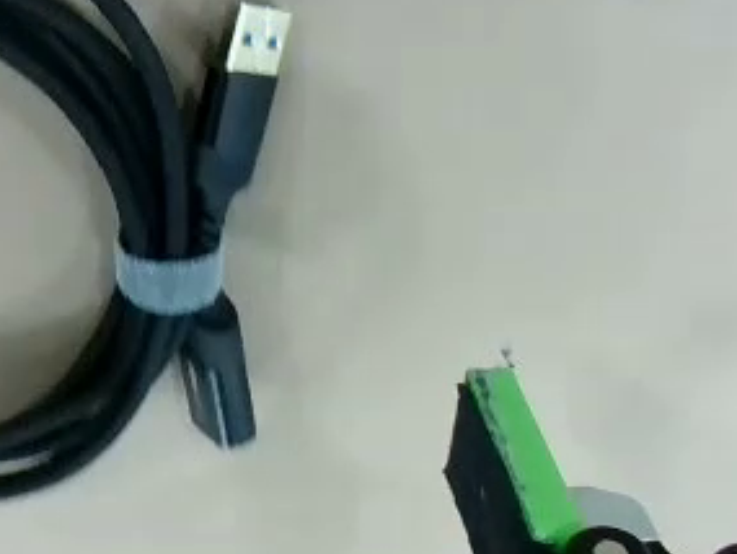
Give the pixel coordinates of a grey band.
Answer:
[171, 275]

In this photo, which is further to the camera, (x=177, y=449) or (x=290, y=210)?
(x=177, y=449)

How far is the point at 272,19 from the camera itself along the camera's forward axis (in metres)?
0.157

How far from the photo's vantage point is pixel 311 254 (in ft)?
0.629

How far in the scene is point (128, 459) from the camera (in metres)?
0.215

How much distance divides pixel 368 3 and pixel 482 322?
0.076 meters

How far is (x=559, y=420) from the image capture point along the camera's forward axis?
226 mm

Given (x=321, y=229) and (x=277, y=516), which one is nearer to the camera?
(x=321, y=229)

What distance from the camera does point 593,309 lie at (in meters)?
0.209

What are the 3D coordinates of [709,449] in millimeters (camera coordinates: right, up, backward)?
(93, -46, -241)

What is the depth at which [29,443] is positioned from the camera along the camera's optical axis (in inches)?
7.66

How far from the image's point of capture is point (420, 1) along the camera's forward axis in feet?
0.546

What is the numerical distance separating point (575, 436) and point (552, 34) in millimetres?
103

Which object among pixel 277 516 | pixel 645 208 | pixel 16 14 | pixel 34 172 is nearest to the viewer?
pixel 16 14

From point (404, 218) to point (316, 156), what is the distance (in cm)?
2.3

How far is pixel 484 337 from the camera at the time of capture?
0.686ft

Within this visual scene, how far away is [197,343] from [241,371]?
1.3 cm

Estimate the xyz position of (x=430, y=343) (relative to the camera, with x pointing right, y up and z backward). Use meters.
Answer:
(0.014, -0.015, -0.208)
